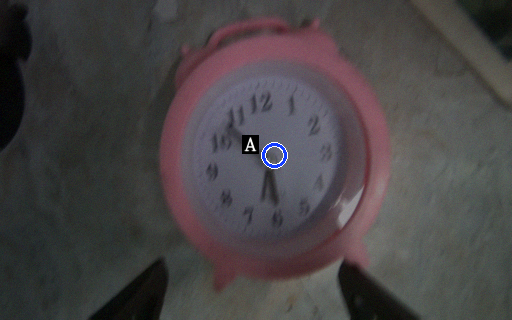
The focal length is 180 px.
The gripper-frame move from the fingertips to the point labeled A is 0.4 inches to the right, 2.0 inches up and 0.8 inches forward.
